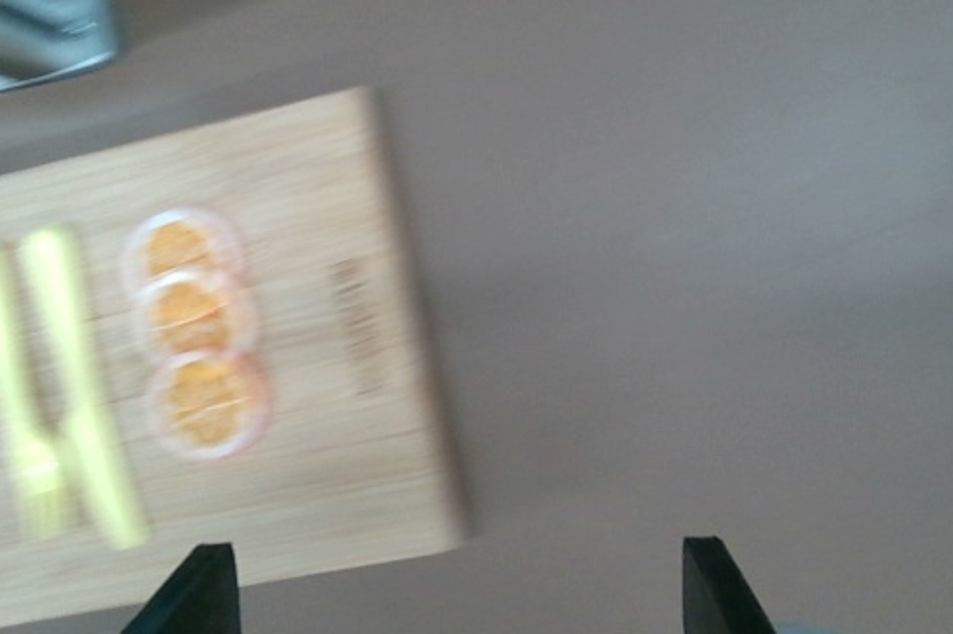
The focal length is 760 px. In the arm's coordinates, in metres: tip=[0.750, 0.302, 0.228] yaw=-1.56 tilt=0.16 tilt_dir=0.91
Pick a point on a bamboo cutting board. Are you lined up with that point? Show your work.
Bamboo cutting board: pixel (370, 392)
Spot straight below the gripper: (544, 385)
Offset right in the picture ≈ -0.088 m
Offset up in the picture ≈ -0.002 m
Picture right, in the arm's axes = (cos(yaw), sin(yaw)) = (cos(-1.56), sin(-1.56)) = (0.011, -1.000)
Picture up, in the arm's axes = (-sin(yaw), cos(yaw)) = (1.000, 0.011)
Move = offset right × picture right + offset up × picture up = -0.088 × (0.011, -1.000) + (-0.002) × (1.000, 0.011) = (-0.003, 0.088) m
Goal = tip + move = (0.750, 0.302) + (-0.003, 0.088) = (0.747, 0.390) m
Distance to move = √((-0.003)² + 0.088²) = 0.088 m
Lined up (within 0.02 m)? 0.088 ≥ 0.02, so no
